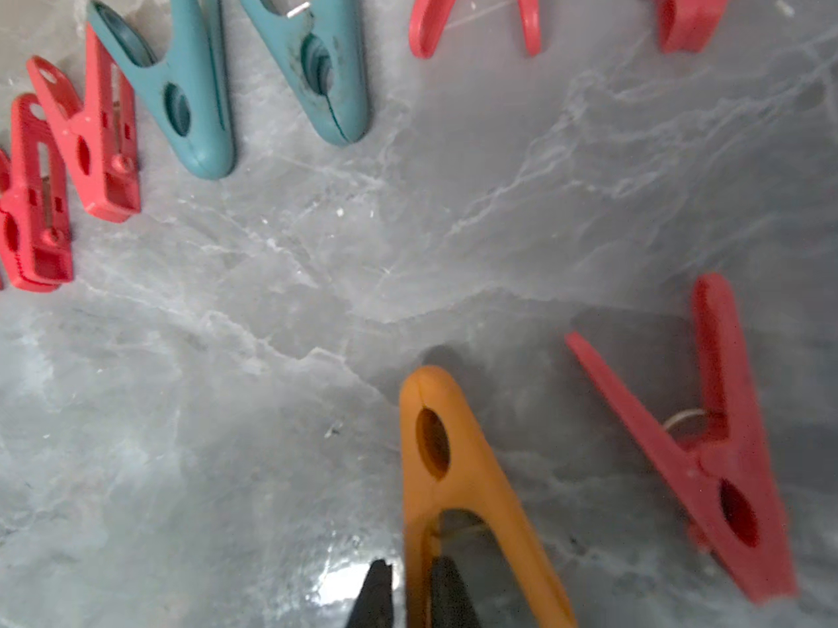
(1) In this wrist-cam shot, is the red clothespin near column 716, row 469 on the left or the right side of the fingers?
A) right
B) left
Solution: A
